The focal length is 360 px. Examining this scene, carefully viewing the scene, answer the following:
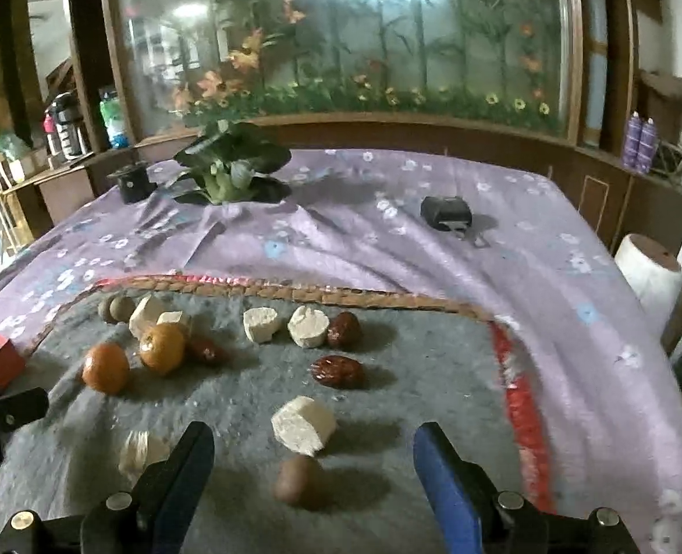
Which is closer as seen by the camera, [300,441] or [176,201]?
[300,441]

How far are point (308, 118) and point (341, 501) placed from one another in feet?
4.268

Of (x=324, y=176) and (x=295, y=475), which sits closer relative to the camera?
(x=295, y=475)

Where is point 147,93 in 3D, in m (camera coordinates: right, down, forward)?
(-0.810, -0.854, 1.269)

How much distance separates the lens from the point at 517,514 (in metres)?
0.060

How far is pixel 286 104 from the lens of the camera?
1.268m

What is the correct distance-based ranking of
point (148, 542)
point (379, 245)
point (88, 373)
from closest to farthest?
point (148, 542)
point (88, 373)
point (379, 245)

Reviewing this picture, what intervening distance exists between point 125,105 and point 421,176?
4.563 feet

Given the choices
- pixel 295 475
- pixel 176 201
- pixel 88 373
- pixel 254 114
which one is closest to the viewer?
pixel 295 475

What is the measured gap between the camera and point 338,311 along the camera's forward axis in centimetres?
25.7

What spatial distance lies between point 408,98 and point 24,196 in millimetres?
2131

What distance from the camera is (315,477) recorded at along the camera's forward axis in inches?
5.63

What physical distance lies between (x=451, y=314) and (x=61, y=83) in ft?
7.569

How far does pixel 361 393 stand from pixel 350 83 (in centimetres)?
129.7

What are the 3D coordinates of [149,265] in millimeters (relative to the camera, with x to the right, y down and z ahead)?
(-204, -19, 348)

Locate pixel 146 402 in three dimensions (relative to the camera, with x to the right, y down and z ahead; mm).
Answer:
(-124, 77, 194)

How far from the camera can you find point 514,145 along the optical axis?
117.4 centimetres

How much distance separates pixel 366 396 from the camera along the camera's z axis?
19.9 centimetres

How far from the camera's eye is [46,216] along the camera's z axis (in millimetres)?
1667

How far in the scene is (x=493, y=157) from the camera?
48.07 inches

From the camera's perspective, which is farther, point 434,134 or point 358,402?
point 434,134

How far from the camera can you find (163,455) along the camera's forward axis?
149 millimetres

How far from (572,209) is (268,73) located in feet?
3.960
